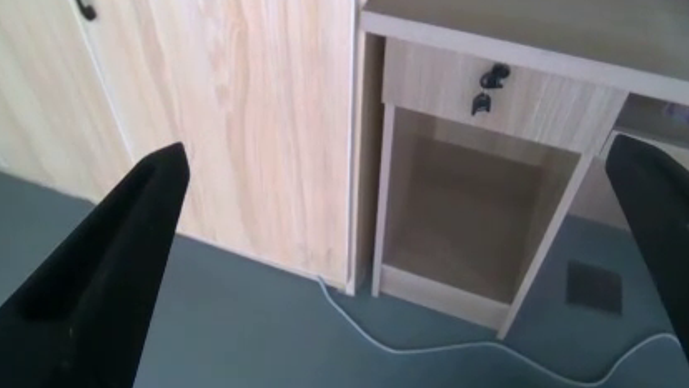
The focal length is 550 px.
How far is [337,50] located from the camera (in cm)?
65.7

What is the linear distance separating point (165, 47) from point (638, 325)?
0.973m

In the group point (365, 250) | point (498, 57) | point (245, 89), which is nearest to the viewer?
point (498, 57)

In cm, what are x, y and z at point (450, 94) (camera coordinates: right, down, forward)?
(12.6, -11.9, 65.8)

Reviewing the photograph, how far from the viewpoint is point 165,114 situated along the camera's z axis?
2.777 ft

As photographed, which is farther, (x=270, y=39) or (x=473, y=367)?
(x=473, y=367)

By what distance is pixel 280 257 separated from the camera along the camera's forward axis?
103.2cm

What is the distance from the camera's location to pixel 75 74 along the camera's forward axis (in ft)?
2.786

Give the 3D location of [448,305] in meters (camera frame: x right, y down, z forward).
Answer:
(0.194, 0.209, 1.037)

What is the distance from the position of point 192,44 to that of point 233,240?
43.3 cm

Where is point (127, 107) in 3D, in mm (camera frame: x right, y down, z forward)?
(-342, -136, 864)

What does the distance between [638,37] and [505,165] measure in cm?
57.0

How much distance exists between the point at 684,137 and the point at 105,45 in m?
0.755

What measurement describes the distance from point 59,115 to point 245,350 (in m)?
0.528

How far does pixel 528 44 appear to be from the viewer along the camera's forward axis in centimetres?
57.4

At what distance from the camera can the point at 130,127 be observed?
0.902m

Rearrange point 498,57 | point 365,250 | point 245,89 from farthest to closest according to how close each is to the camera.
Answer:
point 365,250 > point 245,89 > point 498,57

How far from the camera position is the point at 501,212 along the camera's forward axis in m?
1.079

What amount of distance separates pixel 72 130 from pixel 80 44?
221 mm

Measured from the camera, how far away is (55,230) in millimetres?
1145

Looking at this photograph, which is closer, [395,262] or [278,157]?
[278,157]

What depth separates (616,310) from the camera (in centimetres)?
107.6
